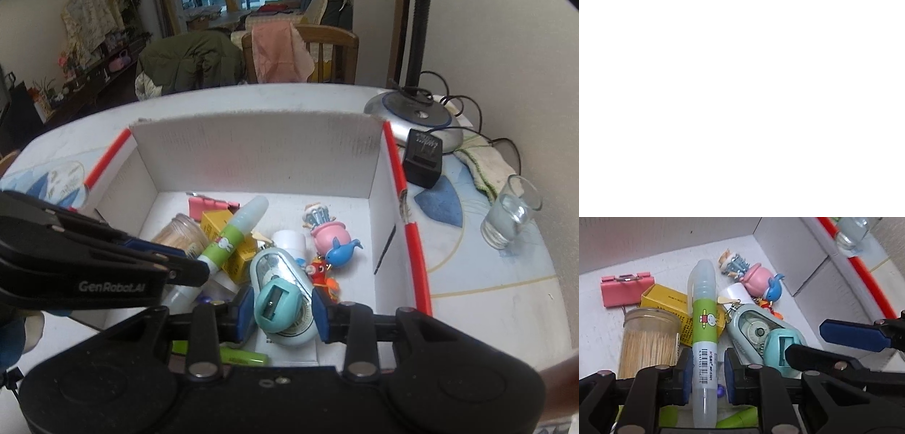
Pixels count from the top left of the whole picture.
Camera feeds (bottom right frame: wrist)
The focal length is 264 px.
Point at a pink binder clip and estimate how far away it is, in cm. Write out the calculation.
Location: (627, 290)
Edge pixels: (601, 293), (649, 287)
Span in the image = √((649 − 601)² + (293 − 287)²) = 48 px
True span ≈ 4.4 cm
Distance = focal length × true span / span in the image = 264 × 4.4 / 48 = 24.2 cm
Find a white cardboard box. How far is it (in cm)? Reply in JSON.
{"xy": [641, 227], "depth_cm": 23.9}
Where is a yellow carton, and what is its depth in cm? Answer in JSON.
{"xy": [666, 300], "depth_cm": 21.2}
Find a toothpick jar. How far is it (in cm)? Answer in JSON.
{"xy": [648, 339], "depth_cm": 17.2}
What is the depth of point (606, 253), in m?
0.24
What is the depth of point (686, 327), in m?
0.21
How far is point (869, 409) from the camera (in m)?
0.06
